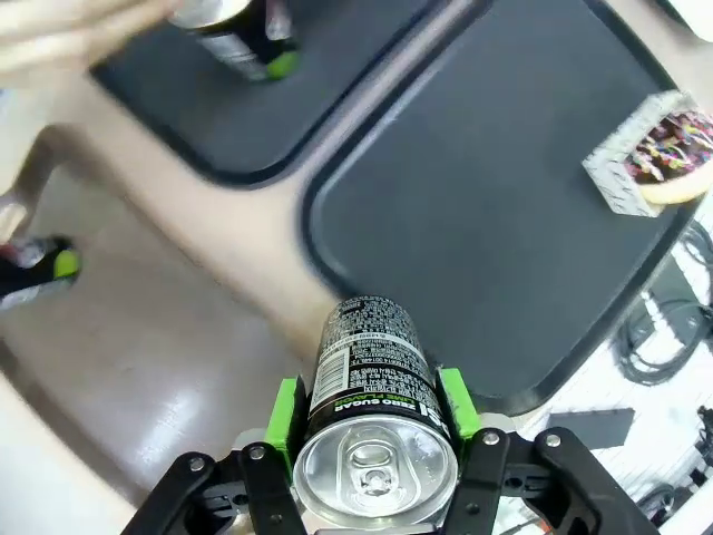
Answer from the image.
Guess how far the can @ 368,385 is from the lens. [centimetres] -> 12.1 centimetres
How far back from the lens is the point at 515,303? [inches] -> 11.9 inches
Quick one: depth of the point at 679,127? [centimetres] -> 21.0 centimetres
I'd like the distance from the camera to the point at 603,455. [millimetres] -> 497 millimetres
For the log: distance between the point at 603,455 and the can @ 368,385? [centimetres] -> 58.6 centimetres
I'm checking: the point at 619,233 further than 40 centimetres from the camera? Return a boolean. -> false
